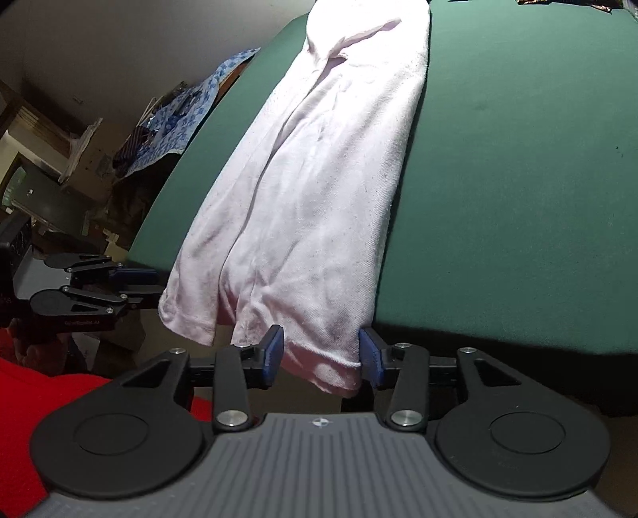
Input: what is distance of the table at (518, 159) to the camera
Reply in plain English.
Output: Estimated at 0.161 m.
Input: Estimate the true distance between the garment at (319, 199) and the surface at (330, 269). Reply in plain English.
Output: They're about 0.061 m apart.
Input: what's the real distance the table at (518, 159) to the surface at (343, 278)
Reply in plain English.
Output: Estimated: 0.145 m.
Input: how far is it the surface at (434, 371) to the surface at (191, 207)
Reply in plain English.
Output: 0.376 m
